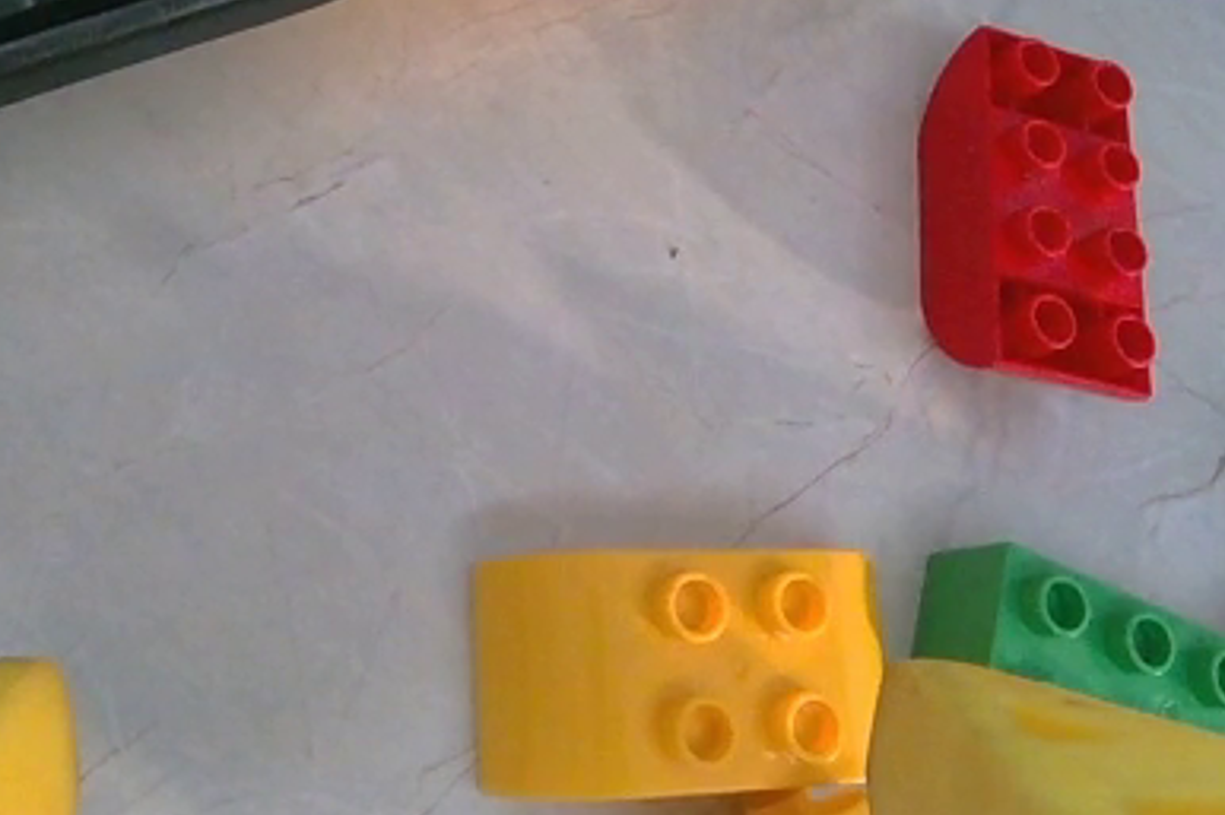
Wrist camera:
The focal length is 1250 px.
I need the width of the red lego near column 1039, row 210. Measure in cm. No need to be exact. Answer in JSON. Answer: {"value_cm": 4}
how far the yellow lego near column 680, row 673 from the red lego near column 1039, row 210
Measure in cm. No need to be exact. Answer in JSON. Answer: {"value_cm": 10}
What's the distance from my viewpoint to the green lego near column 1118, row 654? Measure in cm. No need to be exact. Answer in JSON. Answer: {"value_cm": 18}
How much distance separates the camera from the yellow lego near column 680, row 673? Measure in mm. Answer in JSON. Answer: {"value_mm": 164}
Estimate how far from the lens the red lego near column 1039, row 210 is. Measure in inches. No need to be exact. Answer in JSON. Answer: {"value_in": 8}
